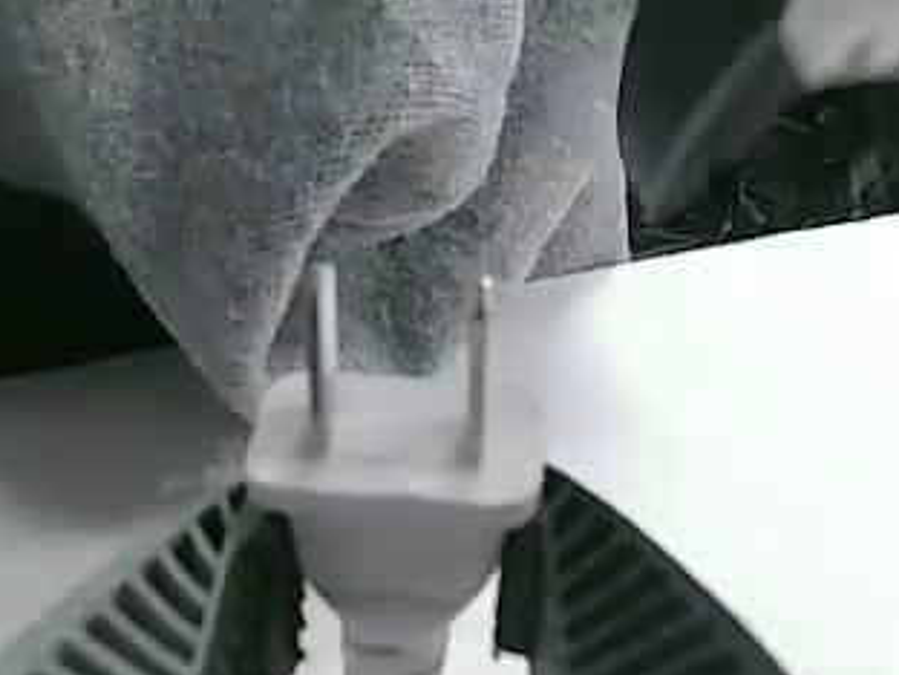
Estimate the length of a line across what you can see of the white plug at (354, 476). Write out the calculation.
Real span ≈ 2.5 cm
Edge pixels: (255, 438), (505, 534)
Apparent span = sqrt((505 - 255)^2 + (534 - 438)^2) = 268 px
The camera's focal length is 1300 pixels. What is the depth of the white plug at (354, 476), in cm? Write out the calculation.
Depth = focal length * real span / apparent span = 1300 * 2.5 / 268 = 12.1 cm
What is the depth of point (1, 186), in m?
0.440
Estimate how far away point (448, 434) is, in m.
0.124
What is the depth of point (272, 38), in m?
0.356
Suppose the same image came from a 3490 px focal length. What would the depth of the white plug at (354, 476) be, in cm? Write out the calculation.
Depth = focal length * real span / apparent span = 3490 * 2.5 / 268 = 32.6 cm
